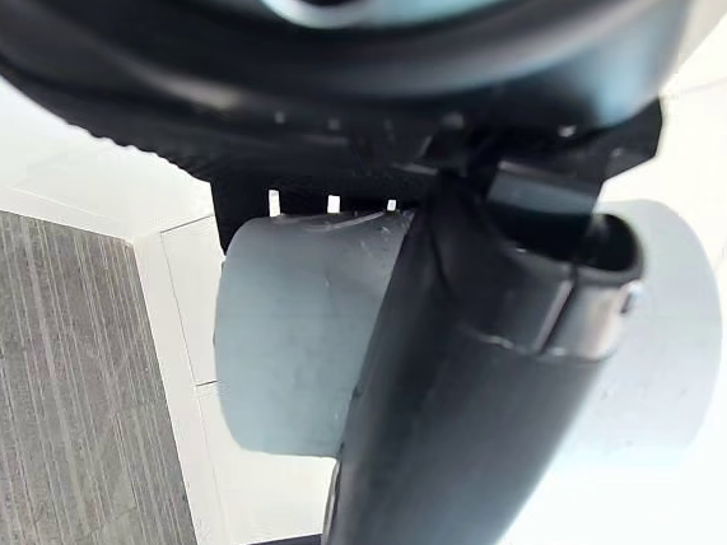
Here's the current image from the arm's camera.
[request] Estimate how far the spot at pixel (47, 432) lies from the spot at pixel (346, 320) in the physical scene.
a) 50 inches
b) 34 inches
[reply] b
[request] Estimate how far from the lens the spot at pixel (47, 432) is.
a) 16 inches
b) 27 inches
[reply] b
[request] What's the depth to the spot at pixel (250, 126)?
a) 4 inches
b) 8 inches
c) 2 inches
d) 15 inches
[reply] c
